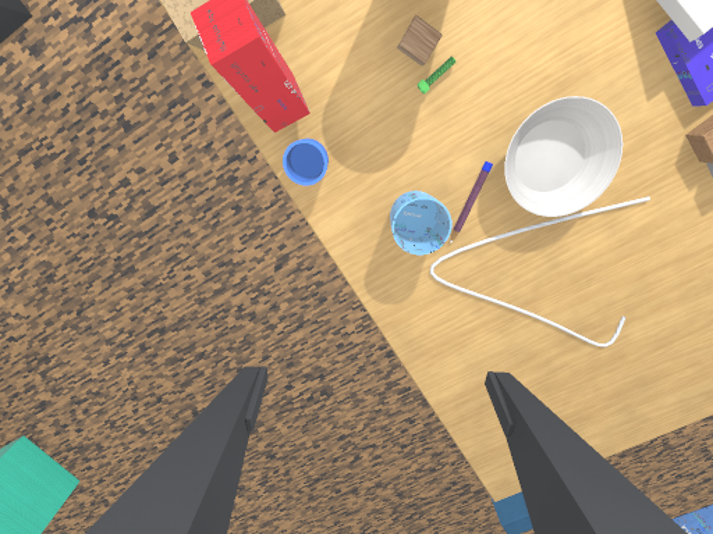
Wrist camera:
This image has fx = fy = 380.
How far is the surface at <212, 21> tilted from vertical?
About 59 deg
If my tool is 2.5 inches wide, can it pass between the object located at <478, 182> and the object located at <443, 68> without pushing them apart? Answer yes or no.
Yes
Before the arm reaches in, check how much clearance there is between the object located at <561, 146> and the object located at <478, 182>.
About 0.7 inches
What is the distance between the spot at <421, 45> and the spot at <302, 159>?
About 6.3 inches
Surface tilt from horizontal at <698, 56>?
About 0 deg
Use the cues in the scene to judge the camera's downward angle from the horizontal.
About 68 deg
